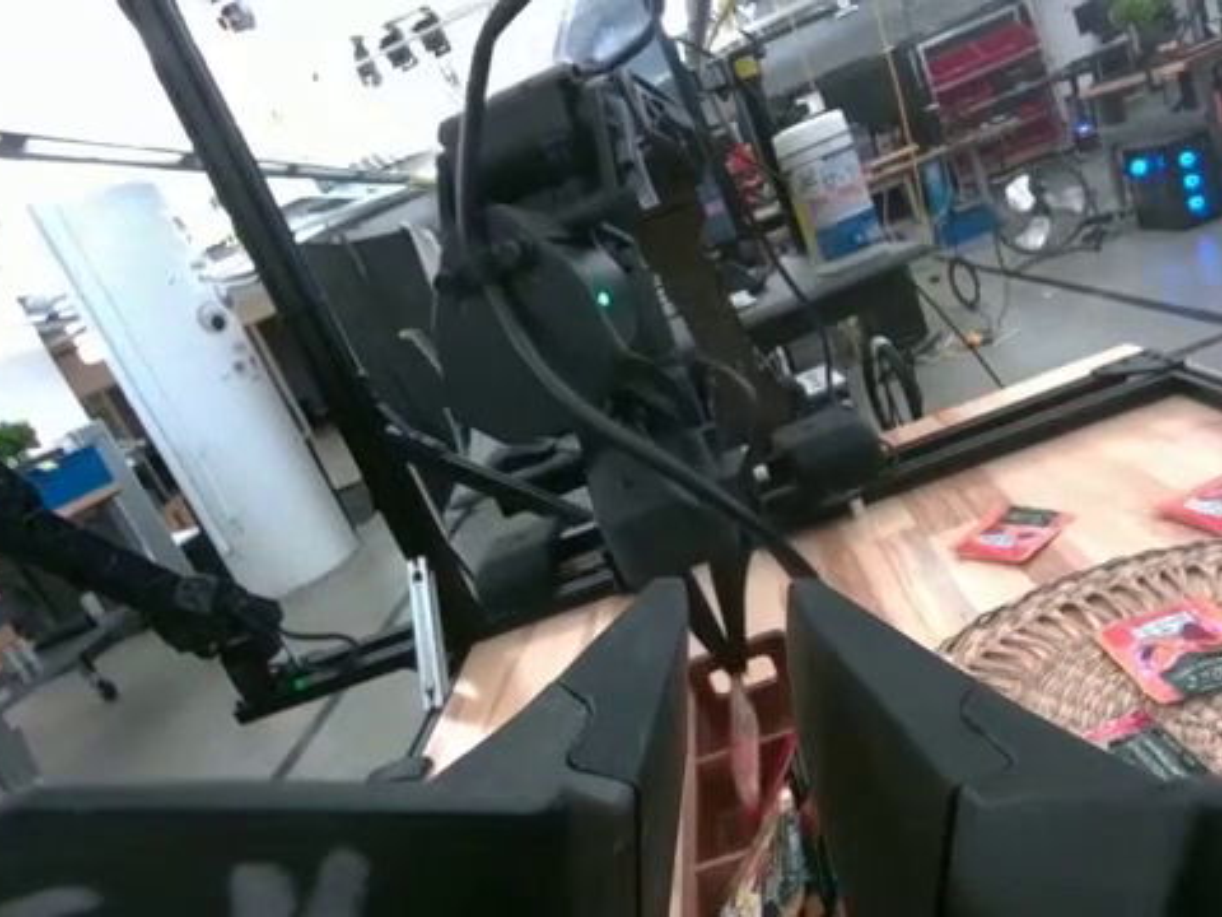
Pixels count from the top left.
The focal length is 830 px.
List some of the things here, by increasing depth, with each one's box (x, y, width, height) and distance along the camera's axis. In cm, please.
1. brown compartment box: [687, 632, 107, 285], 42.5 cm
2. red snack packet: [955, 504, 117, 59], 63.7 cm
3. white bucket: [774, 110, 109, 152], 118.2 cm
4. metal fan: [993, 158, 102, 97], 492.7 cm

